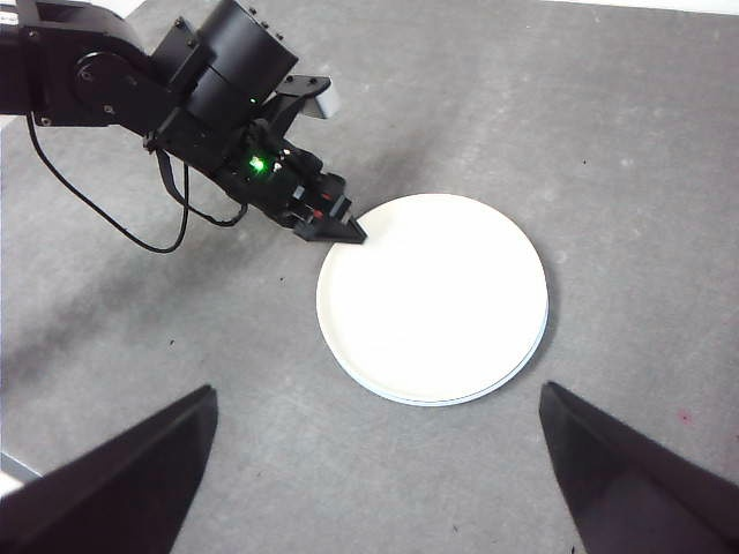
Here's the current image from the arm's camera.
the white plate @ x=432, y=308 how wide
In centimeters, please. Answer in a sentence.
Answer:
Width-wise, the white plate @ x=432, y=308 comes in at 20.7 cm.
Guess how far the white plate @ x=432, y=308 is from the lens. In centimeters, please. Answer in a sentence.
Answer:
The white plate @ x=432, y=308 is at a depth of 48.0 cm.
